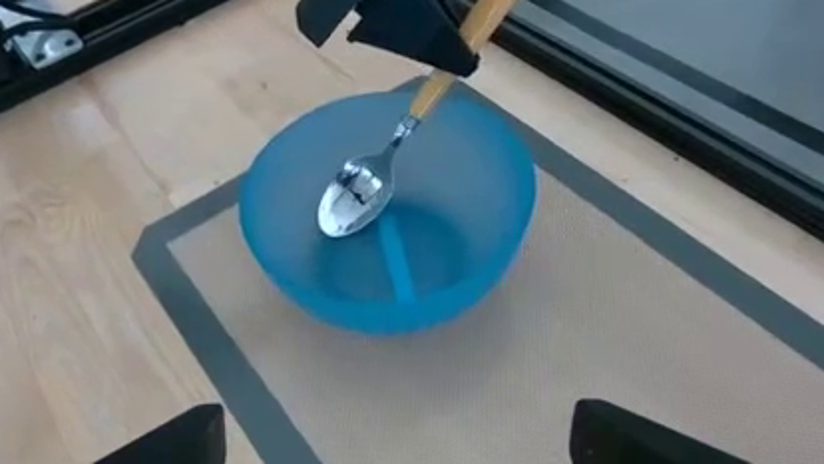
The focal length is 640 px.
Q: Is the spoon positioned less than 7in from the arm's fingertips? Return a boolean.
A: False
